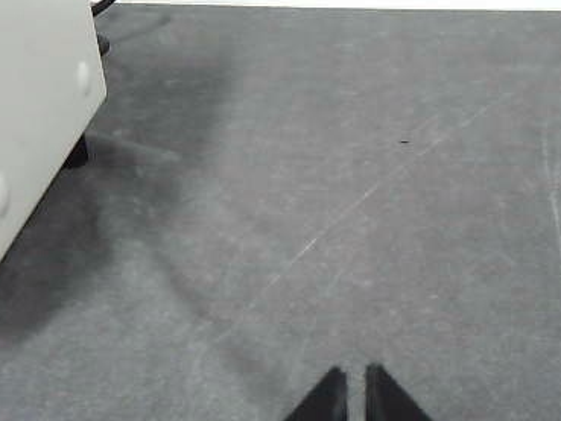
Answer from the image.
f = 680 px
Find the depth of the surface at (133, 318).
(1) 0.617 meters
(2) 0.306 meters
(2) 0.306 meters
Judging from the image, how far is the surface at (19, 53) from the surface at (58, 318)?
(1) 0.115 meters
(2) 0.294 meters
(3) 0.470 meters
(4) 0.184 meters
(1) 0.115 meters
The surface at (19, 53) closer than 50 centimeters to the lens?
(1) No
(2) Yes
(2) Yes
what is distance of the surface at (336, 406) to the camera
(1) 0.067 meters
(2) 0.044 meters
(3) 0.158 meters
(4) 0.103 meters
(4) 0.103 meters
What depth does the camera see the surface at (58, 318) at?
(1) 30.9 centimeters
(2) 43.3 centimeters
(1) 30.9 centimeters
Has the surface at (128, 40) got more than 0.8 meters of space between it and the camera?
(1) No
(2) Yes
(1) No
